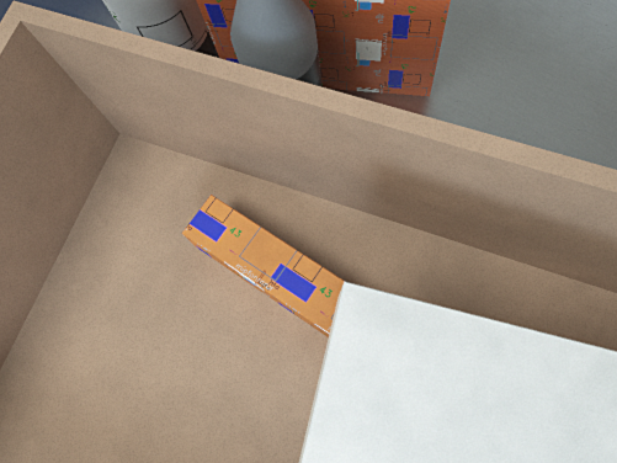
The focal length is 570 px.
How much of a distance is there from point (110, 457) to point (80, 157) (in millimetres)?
250

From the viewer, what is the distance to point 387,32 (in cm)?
44.3

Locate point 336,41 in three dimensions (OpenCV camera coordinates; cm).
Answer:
(2.3, -15.5, 46.3)

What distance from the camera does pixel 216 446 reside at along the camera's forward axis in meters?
0.449

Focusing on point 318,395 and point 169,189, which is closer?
point 318,395

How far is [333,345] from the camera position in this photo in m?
0.299

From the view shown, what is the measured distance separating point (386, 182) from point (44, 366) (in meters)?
0.322

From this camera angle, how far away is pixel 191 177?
519mm

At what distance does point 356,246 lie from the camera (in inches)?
19.13

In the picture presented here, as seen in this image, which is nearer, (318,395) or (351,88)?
(318,395)

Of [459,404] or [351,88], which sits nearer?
[459,404]

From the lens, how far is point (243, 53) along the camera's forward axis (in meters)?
0.389

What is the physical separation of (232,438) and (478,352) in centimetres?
23.3

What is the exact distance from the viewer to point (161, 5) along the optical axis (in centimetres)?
44.8

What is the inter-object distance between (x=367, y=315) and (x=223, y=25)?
0.285 metres

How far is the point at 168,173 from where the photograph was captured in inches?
20.56

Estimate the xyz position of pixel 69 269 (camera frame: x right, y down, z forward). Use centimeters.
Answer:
(-21.1, 3.3, 50.3)

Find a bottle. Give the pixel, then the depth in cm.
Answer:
(269, 9), 35.4 cm
